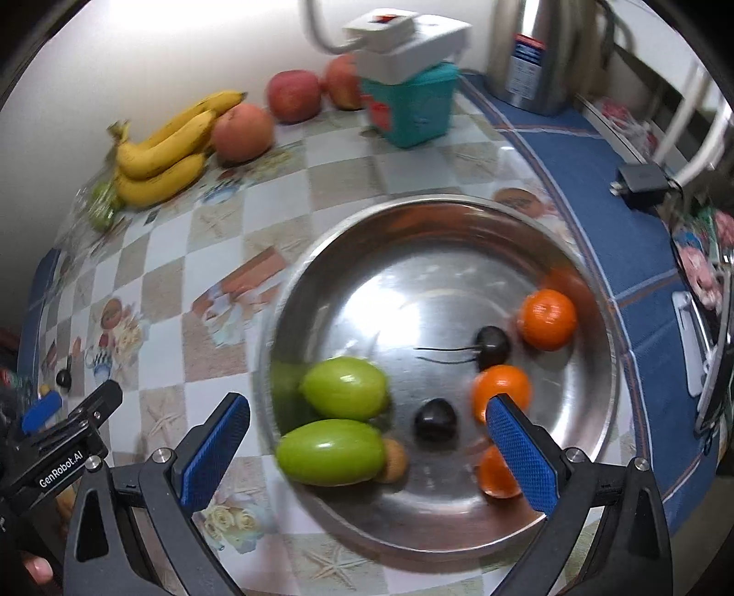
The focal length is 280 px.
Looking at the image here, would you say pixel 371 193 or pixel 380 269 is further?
pixel 371 193

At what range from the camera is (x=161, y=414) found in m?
0.186

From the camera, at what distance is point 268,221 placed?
229 mm

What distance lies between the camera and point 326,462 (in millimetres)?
120

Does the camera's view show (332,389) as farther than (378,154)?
No

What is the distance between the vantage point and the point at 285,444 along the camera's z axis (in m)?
0.127

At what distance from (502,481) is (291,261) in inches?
8.25

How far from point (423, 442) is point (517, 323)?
104mm

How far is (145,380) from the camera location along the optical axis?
0.197 metres

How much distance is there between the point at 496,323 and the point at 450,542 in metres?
0.146

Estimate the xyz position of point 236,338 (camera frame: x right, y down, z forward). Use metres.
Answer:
(-0.099, 0.017, 0.199)

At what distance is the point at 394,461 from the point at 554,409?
11.6 centimetres

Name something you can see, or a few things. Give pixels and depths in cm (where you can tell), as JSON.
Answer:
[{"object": "small brown fruit", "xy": [394, 466], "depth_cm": 13.9}, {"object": "steel kettle", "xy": [536, 54]}, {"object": "black charger", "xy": [641, 181]}, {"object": "steel bowl", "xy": [569, 259], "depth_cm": 15.5}, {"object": "white power strip", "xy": [408, 41]}, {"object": "teal box", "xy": [412, 110], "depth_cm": 19.8}]

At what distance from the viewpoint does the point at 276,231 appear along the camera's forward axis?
0.733 ft

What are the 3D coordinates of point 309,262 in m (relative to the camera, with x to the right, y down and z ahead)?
(-0.035, -0.034, 0.175)

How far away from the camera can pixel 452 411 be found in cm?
15.0

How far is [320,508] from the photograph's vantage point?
126 millimetres

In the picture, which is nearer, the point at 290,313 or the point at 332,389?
the point at 332,389
